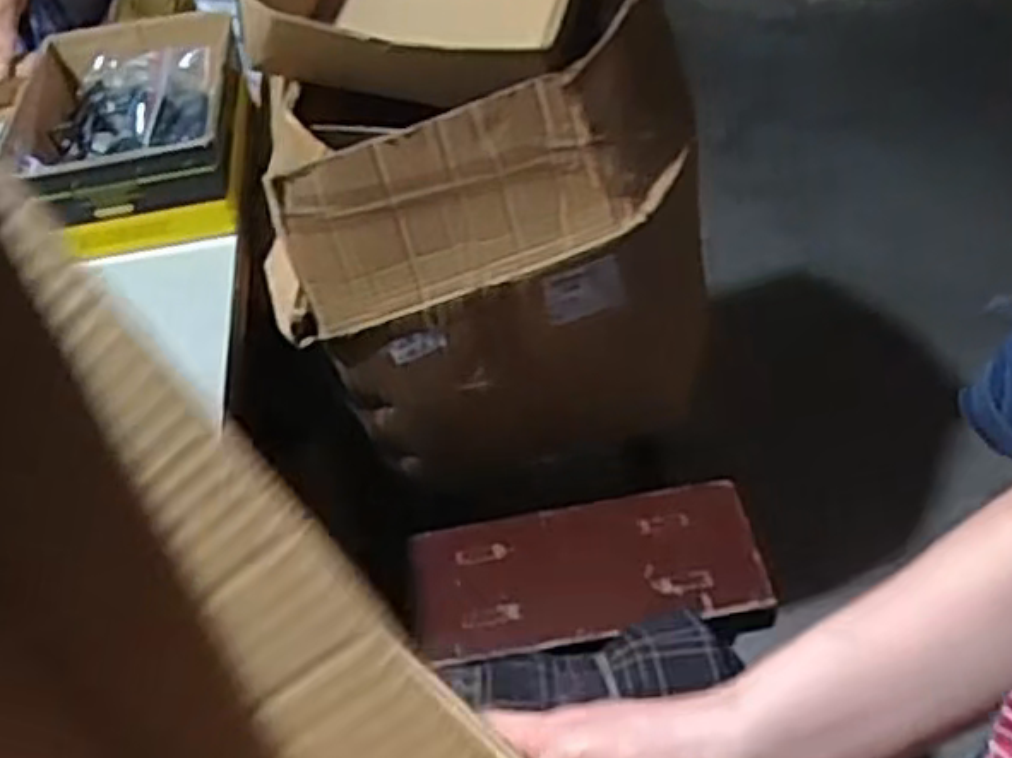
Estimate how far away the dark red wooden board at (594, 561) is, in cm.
102.9
